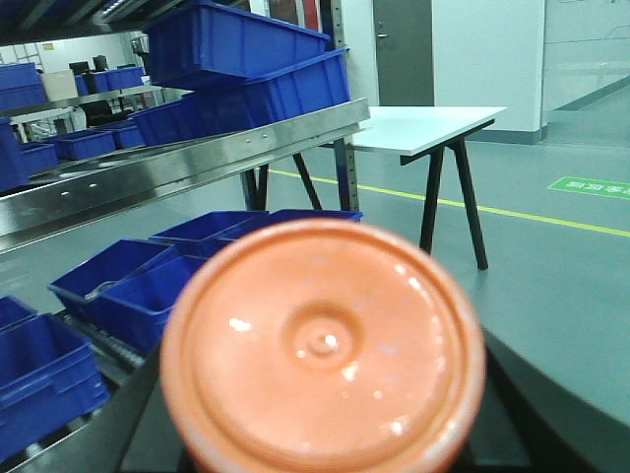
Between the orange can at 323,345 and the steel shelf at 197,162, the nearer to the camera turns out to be the orange can.
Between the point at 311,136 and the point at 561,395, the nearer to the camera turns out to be the point at 561,395.
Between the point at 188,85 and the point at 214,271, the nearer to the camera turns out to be the point at 214,271.
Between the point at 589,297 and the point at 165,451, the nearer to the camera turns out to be the point at 165,451.
